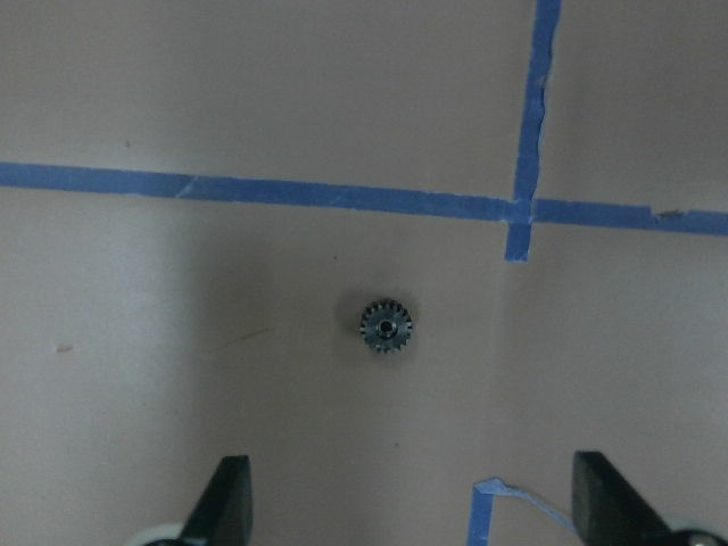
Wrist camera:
Width-wise, the small black bearing gear @ column 385, row 327 comes in at 2.2 cm.
